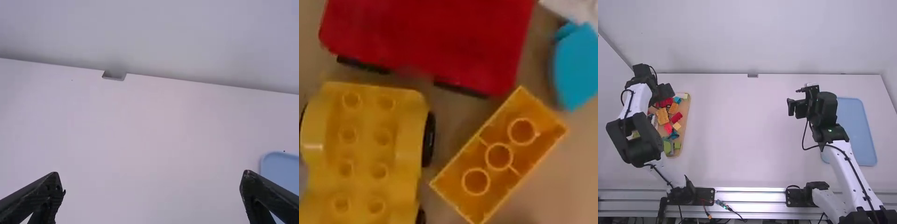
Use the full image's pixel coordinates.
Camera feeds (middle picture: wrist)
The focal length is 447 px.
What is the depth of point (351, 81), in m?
0.23
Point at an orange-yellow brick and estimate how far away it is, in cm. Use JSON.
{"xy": [499, 157], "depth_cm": 21.5}
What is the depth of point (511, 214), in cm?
23.6
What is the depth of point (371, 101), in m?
0.21
